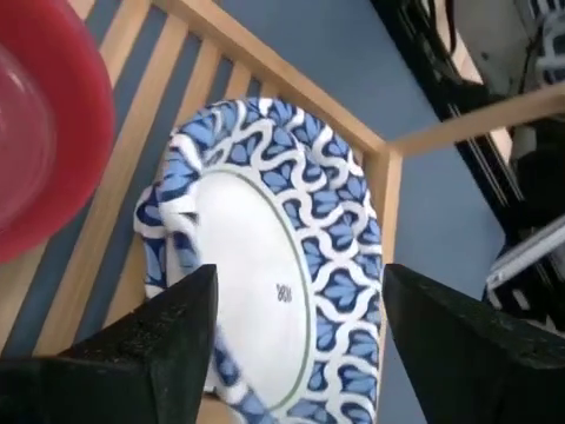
<question>In the wrist cam view, is the red bowl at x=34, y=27 up or down from where the gripper points, and by how much? Answer in centimetres.</question>
<answer>7.3 up</answer>
<question>In which direction and by how much should the end effector translate sideways to align with the red bowl? Answer in centimetres.</question>
<answer>9.7 to the left</answer>
<question>What distance along the pointing axis separates the jaws from the red bowl? Answer in centimetres.</question>
<answer>5.8</answer>
